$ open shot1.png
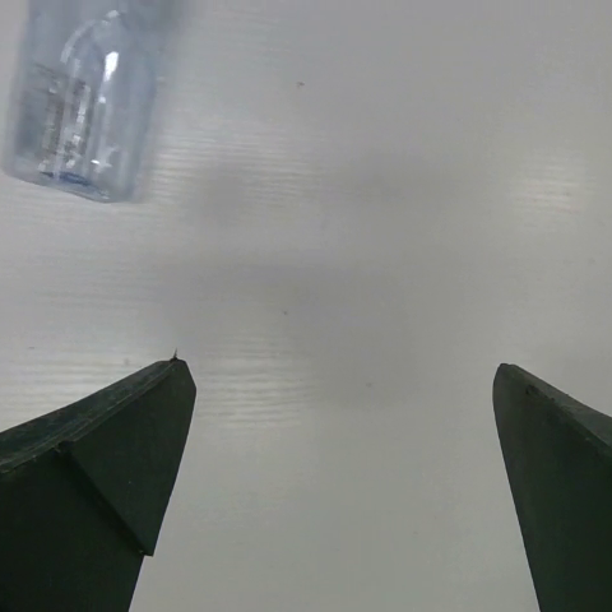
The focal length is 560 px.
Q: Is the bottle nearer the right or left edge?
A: left
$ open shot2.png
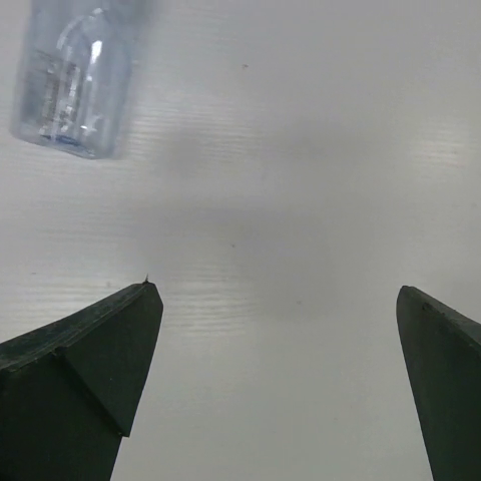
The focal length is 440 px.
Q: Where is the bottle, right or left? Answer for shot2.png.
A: left
